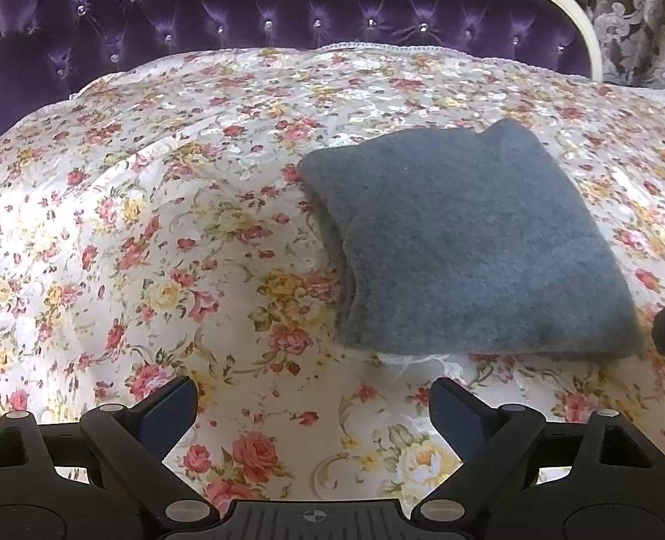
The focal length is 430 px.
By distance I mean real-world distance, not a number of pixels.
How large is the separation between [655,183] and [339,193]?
39.3cm

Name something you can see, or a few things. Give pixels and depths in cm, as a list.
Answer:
- folded grey knit garment (470, 241): 23.7 cm
- floral cloth (146, 224): 34.9 cm

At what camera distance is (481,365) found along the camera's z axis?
221 millimetres

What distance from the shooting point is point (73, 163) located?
0.396m

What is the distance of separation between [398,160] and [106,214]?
0.897 ft

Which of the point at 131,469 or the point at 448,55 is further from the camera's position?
the point at 448,55

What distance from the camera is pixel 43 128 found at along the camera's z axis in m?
0.478

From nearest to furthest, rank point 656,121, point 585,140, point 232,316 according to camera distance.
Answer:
1. point 232,316
2. point 585,140
3. point 656,121

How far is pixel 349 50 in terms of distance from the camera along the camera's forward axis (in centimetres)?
66.9

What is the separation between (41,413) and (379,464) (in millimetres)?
265

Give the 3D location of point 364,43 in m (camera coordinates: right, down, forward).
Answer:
(0.060, -0.406, 0.694)

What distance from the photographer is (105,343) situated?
277 mm

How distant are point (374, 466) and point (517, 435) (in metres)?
0.126

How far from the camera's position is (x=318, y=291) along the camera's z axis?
26.4 cm

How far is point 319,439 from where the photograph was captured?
20.1cm

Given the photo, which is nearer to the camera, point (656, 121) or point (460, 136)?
point (460, 136)

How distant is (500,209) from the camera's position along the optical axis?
10.20 inches

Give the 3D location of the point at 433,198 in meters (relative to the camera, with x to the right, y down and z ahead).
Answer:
(0.065, -0.046, 0.269)
